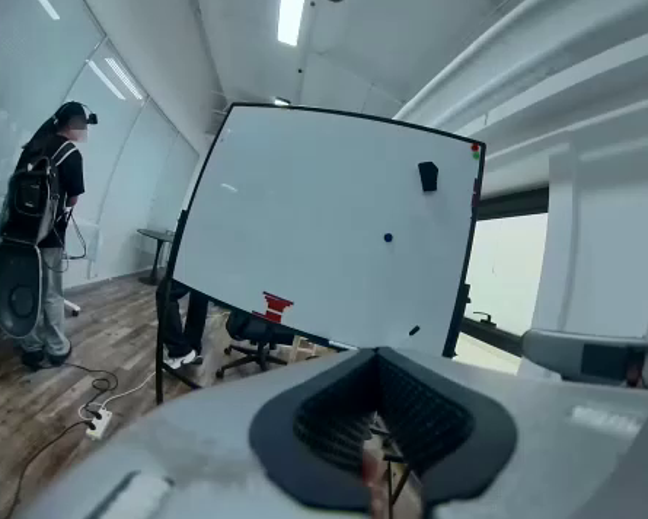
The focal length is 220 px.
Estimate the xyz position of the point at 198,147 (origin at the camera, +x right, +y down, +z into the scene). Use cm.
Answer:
(-276.9, -227.8, 417.5)

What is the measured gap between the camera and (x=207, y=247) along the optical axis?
93.5 centimetres

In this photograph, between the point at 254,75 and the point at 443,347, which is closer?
the point at 443,347

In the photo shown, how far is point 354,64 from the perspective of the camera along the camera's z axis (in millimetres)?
1832

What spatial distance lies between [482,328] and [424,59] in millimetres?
2390

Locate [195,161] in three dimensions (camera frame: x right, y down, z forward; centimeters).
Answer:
(-284.9, -202.6, 428.7)

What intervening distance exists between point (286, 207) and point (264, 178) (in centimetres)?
17.1

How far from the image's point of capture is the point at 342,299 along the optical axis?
2.564ft

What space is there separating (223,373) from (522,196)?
2542 millimetres

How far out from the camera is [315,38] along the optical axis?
1.66 metres

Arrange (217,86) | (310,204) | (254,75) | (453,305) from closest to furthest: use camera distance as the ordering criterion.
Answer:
(453,305) < (310,204) < (254,75) < (217,86)

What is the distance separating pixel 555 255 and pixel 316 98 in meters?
3.25

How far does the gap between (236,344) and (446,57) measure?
3491 mm

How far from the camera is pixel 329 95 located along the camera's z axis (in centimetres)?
247.9

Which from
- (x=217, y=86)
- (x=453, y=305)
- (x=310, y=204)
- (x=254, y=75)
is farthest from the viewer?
(x=217, y=86)

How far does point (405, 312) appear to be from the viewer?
2.382 feet

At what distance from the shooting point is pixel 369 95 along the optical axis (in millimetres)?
2175

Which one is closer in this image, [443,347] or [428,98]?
[443,347]

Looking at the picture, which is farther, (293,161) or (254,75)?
(254,75)

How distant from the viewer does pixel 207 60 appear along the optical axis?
249.0cm

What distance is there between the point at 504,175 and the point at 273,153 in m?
1.16

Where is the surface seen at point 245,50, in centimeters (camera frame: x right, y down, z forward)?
(-121.6, -274.5, 220.2)

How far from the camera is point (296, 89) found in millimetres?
2675
